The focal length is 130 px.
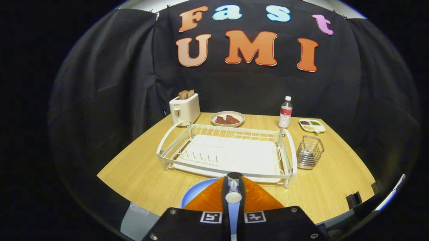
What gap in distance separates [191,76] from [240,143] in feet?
2.31

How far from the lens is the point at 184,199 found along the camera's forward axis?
0.24 meters

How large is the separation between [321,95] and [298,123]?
341 millimetres

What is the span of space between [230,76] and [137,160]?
78.4 cm

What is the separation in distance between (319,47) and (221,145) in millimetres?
994

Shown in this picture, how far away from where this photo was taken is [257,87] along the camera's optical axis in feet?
2.65

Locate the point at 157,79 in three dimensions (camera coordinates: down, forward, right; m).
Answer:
(-0.389, 0.940, -0.482)

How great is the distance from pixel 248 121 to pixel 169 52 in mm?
867

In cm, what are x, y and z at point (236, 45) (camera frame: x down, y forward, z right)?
(-58.9, 71.6, 12.3)

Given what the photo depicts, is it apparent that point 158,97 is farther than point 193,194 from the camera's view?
Yes

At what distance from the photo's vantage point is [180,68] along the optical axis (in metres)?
0.91

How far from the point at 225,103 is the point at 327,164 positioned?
2.550 ft

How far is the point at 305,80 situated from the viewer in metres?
0.67

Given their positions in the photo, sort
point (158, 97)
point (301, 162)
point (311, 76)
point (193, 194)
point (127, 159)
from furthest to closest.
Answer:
point (158, 97), point (311, 76), point (127, 159), point (301, 162), point (193, 194)

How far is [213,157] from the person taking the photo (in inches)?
17.16

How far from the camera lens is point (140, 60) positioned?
2.526 ft

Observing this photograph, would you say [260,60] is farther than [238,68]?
No

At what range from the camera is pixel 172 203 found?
239 mm

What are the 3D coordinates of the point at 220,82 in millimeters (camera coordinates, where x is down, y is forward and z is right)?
(-309, 875, 36)

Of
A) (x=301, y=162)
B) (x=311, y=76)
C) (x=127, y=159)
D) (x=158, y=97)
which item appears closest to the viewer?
(x=301, y=162)

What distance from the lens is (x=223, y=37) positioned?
711mm

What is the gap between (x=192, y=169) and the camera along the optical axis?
35.5 cm

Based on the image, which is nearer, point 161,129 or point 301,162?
point 301,162
